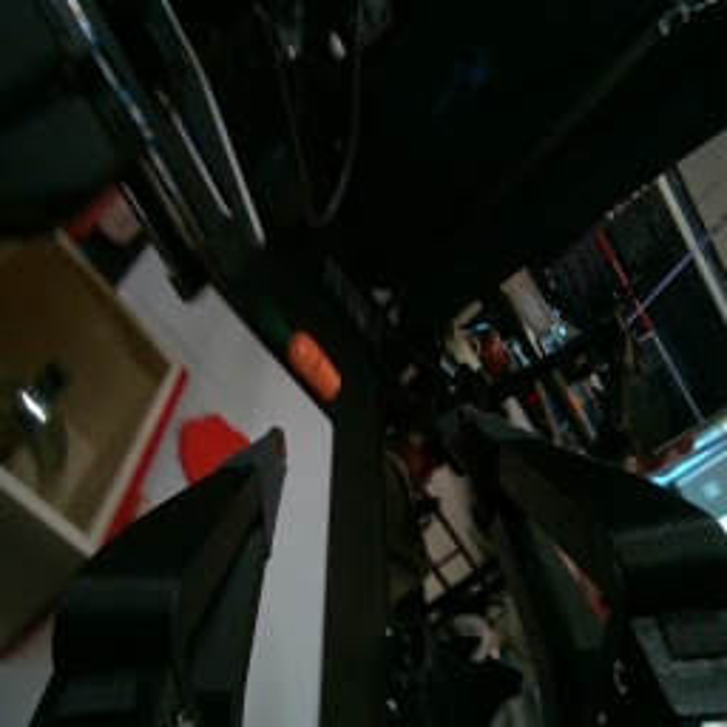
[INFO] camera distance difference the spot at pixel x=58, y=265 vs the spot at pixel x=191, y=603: 6.0 inches
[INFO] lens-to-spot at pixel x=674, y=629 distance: 2.8 inches
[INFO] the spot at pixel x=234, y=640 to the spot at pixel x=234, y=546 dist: 0.8 inches
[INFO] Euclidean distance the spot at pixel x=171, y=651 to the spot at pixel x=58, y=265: 8.5 inches
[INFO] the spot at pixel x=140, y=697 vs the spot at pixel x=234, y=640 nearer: the spot at pixel x=140, y=697
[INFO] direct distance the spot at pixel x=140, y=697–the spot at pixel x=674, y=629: 3.3 inches
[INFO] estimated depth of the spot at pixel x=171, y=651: 2.7 inches
